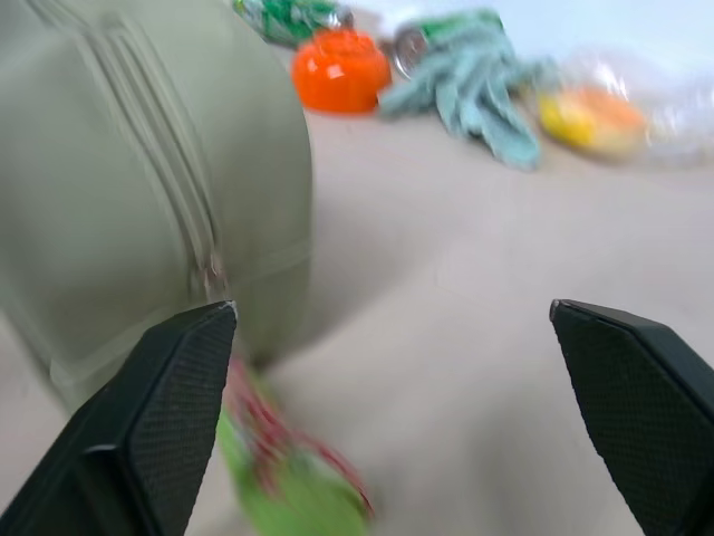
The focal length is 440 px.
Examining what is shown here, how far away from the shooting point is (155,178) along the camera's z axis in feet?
0.40

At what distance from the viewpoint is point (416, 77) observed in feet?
1.42

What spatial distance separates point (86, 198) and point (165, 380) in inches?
2.79

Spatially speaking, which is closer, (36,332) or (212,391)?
(212,391)

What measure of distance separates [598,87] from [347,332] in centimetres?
35.7

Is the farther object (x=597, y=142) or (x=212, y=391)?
(x=597, y=142)

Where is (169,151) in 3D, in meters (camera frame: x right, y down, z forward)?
(-0.051, -0.032, 0.123)

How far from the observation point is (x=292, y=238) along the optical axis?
0.17 m

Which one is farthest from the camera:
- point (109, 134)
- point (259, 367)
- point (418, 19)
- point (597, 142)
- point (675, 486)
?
point (418, 19)

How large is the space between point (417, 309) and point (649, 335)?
6.82 inches

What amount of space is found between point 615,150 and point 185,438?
1.434 ft

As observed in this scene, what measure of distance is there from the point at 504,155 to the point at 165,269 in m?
0.32

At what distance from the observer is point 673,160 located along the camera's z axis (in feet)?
1.33

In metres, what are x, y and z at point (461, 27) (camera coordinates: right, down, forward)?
(0.117, -0.259, 0.477)

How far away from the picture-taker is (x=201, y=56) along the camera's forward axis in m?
0.13

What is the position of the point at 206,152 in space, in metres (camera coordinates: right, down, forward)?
(-0.042, -0.033, 0.128)

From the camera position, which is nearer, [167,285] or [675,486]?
[675,486]

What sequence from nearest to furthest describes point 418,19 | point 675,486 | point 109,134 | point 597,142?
point 675,486
point 109,134
point 597,142
point 418,19

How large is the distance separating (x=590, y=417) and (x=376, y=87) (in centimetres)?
39.3

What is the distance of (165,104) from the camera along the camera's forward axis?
12.1 cm

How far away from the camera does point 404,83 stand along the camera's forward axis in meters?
0.43

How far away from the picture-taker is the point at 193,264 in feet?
0.45

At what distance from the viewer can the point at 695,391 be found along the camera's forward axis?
0.202 ft
